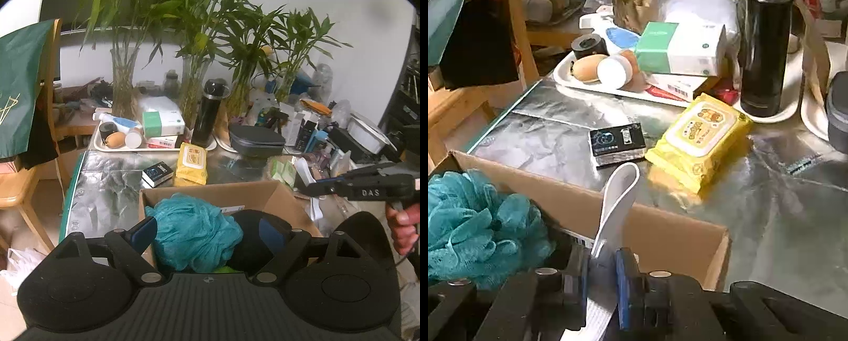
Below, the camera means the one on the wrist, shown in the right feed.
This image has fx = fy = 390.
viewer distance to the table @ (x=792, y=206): 18.4 in
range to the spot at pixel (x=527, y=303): 3.1 in
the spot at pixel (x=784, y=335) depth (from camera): 2.6 in
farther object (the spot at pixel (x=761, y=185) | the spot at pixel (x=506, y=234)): The spot at pixel (x=761, y=185)
